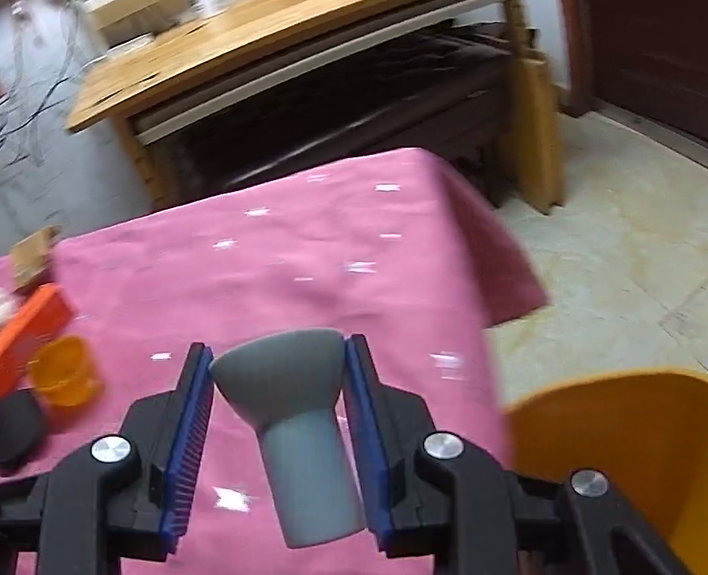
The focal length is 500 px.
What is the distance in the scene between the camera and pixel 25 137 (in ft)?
4.10

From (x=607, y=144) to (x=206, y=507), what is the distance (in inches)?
69.39

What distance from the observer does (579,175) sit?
146.7 centimetres

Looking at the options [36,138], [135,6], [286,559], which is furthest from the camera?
[36,138]

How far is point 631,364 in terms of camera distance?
967mm

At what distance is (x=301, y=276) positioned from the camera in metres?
0.27

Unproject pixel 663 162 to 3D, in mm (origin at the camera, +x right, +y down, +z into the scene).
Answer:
(1059, -376, 1393)

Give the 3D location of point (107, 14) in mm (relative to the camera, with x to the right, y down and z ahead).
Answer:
(-681, -773, 1119)

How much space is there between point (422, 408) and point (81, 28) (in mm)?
1539

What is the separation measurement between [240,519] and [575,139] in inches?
69.95

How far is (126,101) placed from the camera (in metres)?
0.76

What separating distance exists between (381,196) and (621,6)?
1.62m

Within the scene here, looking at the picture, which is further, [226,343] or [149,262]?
[149,262]

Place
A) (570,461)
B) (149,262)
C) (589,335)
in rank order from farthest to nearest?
(589,335) → (570,461) → (149,262)

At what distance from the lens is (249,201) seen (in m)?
0.34

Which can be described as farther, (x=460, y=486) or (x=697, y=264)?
(x=697, y=264)

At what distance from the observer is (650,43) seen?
1297 mm

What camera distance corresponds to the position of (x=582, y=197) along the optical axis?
1385 millimetres

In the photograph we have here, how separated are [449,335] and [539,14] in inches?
72.69

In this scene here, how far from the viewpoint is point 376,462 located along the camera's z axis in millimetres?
82

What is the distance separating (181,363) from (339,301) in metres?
0.09

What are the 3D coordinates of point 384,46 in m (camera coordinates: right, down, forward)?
(0.107, -0.699, 1.330)

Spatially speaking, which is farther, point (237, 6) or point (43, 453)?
point (237, 6)
